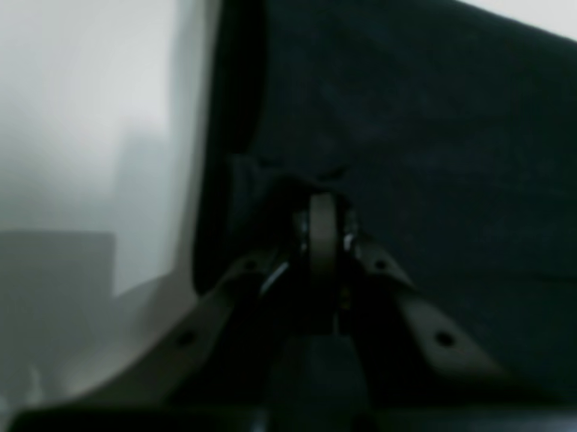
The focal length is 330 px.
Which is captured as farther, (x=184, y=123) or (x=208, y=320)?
(x=184, y=123)

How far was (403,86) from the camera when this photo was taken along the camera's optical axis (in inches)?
4.84

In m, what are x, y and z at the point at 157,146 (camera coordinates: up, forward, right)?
(0.025, 0.121, -0.046)

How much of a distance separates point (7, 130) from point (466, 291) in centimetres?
18.4

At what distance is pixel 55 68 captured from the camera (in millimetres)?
115

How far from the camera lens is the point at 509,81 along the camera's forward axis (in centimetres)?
12.6

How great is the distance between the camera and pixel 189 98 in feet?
0.39

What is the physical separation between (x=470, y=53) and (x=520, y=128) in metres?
0.04

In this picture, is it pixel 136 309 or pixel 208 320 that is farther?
pixel 136 309

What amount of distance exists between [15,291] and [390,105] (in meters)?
0.15

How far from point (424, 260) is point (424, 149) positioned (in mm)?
47

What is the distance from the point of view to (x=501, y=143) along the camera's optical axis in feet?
0.43

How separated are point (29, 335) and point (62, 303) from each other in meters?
0.02

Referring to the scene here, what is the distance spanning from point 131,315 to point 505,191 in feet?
0.53

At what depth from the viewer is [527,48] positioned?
129mm

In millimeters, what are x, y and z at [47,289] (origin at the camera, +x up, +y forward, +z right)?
(-27, 125, -86)

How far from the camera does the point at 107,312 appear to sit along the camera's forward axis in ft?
0.42

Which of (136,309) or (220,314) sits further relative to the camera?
(136,309)

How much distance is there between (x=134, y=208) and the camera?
123 mm

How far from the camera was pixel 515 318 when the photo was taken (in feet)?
0.47

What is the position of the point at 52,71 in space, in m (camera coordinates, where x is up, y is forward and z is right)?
(0.048, 0.115, -0.077)
